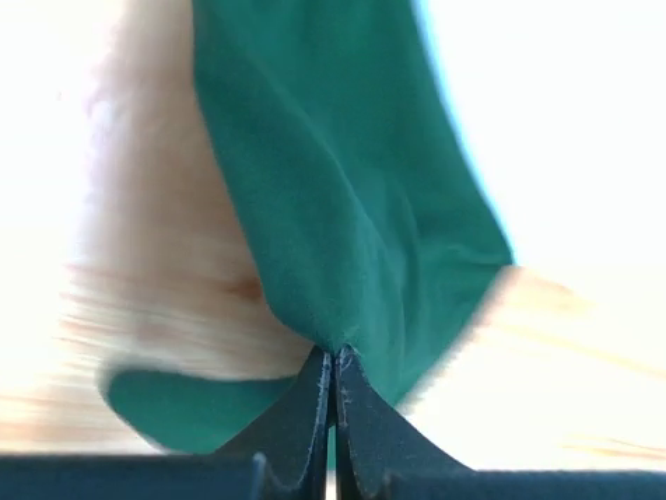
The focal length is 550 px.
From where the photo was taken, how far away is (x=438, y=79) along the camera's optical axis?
249 millimetres

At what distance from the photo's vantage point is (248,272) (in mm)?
244

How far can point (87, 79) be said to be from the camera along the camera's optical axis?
20.1cm

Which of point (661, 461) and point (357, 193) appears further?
point (661, 461)

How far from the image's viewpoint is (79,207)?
0.694ft

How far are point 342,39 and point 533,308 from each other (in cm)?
18.4

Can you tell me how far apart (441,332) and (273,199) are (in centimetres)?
12.8

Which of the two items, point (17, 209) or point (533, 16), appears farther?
point (533, 16)

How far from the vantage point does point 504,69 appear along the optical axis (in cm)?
26.3

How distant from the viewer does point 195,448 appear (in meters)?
0.247

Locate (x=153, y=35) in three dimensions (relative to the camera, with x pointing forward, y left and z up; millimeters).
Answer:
(205, 66, 79)

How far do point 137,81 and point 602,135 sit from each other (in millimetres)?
235

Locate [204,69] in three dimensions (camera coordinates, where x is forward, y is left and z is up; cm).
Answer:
(21.3, 4.9, 6.9)

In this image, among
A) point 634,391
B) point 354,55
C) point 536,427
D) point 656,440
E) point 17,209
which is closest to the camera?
point 17,209

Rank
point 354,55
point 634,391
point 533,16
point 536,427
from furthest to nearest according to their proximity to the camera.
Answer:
point 634,391, point 536,427, point 533,16, point 354,55

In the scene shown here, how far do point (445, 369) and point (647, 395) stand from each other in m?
0.181

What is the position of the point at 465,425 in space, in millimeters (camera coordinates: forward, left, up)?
(320, -79, -105)

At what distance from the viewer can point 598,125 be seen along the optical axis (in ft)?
0.960

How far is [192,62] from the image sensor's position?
212 millimetres

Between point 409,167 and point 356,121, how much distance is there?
3.4cm

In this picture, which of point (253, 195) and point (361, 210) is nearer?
point (253, 195)

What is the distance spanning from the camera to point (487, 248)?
28.7cm

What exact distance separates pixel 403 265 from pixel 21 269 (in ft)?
0.541
